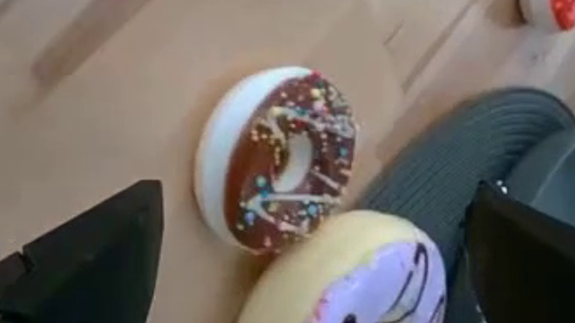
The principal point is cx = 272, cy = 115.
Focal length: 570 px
- From the gripper's fingertips, what is the position of the tiny brown sprinkled donut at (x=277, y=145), in cm? Axes: x right, y down, z forward.
= (-0.9, -1.2, 2.6)
